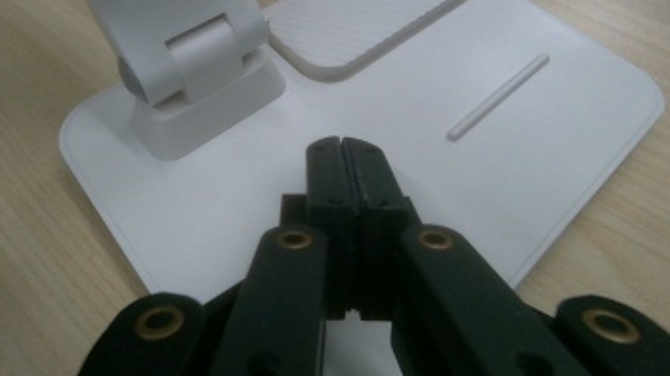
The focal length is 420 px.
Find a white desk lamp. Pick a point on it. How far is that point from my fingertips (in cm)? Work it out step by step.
Where the fingertips would meet: pixel (335, 171), depth ≈ 11.2 cm
White desk lamp: pixel (426, 65), depth ≈ 14.3 cm
Forward = object depth - fingertip depth = 14.3 - 11.2 = 3.1 cm
Right of the fingertips ≈ 3.4 cm
Down from the fingertips ≈ -3.4 cm
Distance = sqrt(forward^2 + right^2 + down^2) = sqrt(3.1^2 + 3.4^2 + (-3.4)^2) = 5.7 cm
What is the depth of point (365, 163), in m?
0.090
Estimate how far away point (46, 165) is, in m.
0.135
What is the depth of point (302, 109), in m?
0.132
